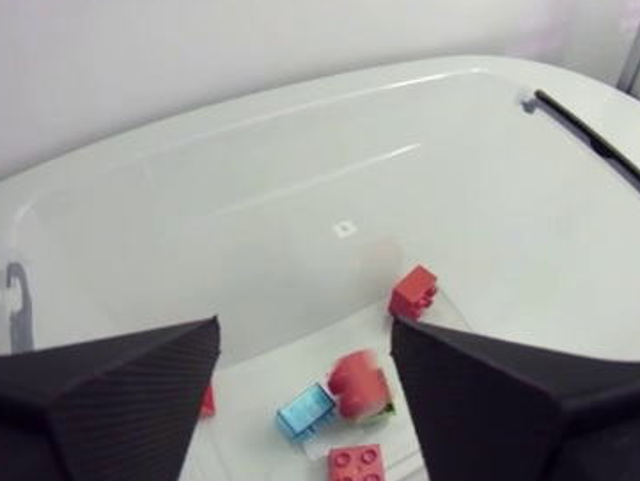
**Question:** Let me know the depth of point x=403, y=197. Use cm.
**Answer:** 24.7 centimeters

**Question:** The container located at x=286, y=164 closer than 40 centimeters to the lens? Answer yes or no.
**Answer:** Yes

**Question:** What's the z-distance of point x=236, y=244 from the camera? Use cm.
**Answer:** 20.5 centimeters

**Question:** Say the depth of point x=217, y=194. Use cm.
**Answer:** 18.0 centimeters

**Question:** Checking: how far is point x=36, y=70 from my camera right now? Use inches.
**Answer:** 13.7 inches

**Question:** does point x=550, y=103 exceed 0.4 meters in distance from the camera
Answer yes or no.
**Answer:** No

